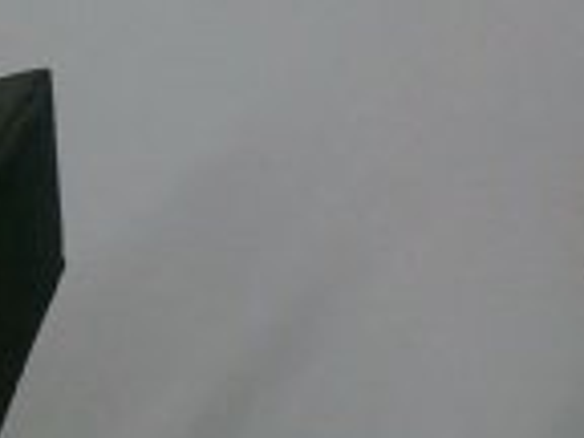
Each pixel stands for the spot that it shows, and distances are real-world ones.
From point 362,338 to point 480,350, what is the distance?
0.03 metres

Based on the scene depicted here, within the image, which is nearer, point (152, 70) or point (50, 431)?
point (50, 431)

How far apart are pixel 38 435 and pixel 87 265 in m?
0.04

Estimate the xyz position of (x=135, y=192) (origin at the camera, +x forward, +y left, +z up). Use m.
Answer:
(0.196, 0.035, 0.006)

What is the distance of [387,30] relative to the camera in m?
0.23

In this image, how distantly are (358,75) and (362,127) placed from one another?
0.63 inches

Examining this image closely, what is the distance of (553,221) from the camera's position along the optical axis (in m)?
0.21

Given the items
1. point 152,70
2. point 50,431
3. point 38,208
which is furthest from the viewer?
point 152,70

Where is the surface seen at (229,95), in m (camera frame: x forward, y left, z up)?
(0.212, 0.016, 0.030)

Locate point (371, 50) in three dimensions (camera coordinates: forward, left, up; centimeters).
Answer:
(22.6, -2.0, 4.4)

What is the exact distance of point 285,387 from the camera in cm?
18.1

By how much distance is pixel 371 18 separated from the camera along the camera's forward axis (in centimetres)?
23.1

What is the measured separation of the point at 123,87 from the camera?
0.21 m

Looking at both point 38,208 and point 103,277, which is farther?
point 103,277

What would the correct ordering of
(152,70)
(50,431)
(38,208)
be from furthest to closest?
(152,70) > (50,431) > (38,208)

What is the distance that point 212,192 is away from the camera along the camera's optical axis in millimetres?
199

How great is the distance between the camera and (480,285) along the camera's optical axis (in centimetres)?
19.9

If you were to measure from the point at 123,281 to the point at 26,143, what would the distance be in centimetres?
9.9

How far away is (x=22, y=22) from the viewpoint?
8.36 inches

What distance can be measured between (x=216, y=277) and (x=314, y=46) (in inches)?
2.73

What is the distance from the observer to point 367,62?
8.82 inches

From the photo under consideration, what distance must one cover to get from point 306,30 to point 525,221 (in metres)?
0.07
